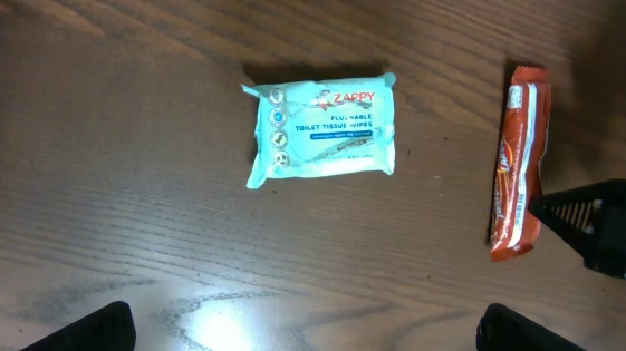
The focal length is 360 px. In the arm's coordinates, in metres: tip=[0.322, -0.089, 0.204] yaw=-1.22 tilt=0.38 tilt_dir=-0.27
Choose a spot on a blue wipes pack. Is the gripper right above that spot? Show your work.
Blue wipes pack: at (325, 133)
Spot straight below the gripper: (243, 198)
Offset right in the image ≈ 0.060 m
Offset up in the image ≈ 0.054 m
Image right, in the arm's axes = (cos(yaw), sin(yaw)) = (cos(-1.22), sin(-1.22)) = (0.344, -0.939)
Image up, in the arm's axes = (-sin(yaw), cos(yaw)) = (0.939, 0.344)
Move = offset right × image right + offset up × image up = 0.060 × (0.344, -0.939) + 0.054 × (0.939, 0.344) = (0.071, -0.038) m
New position = tip + move = (0.322, -0.089) + (0.071, -0.038) = (0.393, -0.127) m
Length of the move = √(0.071² + (-0.038)²) = 0.081 m
Lined up (within 0.02 m)? 0.081 ≥ 0.02, so no
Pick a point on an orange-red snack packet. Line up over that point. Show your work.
Orange-red snack packet: at (522, 140)
Spot straight below the gripper: (243, 198)
Offset right in the image ≈ 0.256 m
Offset up in the image ≈ 0.051 m
Image right, in the arm's axes = (cos(yaw), sin(yaw)) = (cos(-1.22), sin(-1.22)) = (0.344, -0.939)
Image up, in the arm's axes = (-sin(yaw), cos(yaw)) = (0.939, 0.344)
Move = offset right × image right + offset up × image up = 0.256 × (0.344, -0.939) + 0.051 × (0.939, 0.344) = (0.136, -0.223) m
New position = tip + move = (0.322, -0.089) + (0.136, -0.223) = (0.458, -0.312) m
Length of the move = √(0.136² + (-0.223)²) = 0.261 m
Lined up to begin with (within 0.02 m)? 0.261 ≥ 0.02, so no
